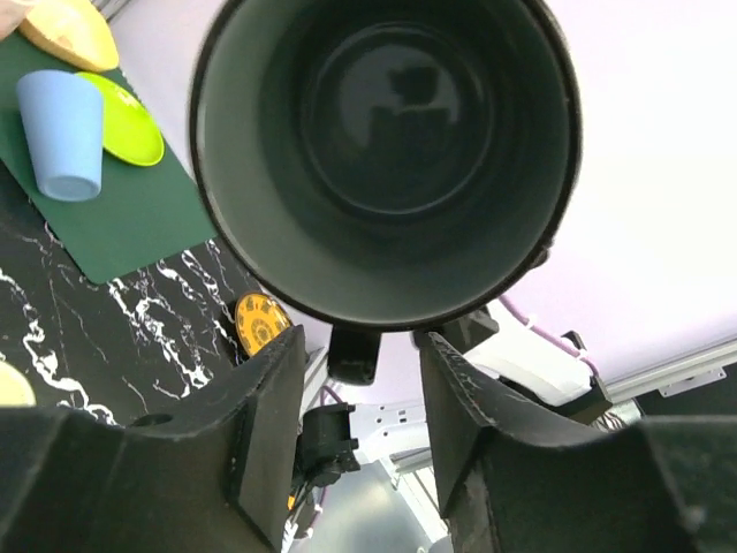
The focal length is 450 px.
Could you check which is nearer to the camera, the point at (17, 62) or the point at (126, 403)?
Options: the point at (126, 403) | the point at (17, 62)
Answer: the point at (126, 403)
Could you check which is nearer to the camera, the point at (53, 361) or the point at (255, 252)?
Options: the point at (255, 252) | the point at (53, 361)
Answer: the point at (255, 252)
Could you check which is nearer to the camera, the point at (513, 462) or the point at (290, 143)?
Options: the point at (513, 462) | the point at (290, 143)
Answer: the point at (513, 462)
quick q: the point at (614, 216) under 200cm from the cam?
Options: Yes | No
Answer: Yes
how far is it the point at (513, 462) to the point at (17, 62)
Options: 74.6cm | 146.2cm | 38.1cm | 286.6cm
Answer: 74.6cm
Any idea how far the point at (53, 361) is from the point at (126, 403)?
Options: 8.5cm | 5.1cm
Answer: 8.5cm
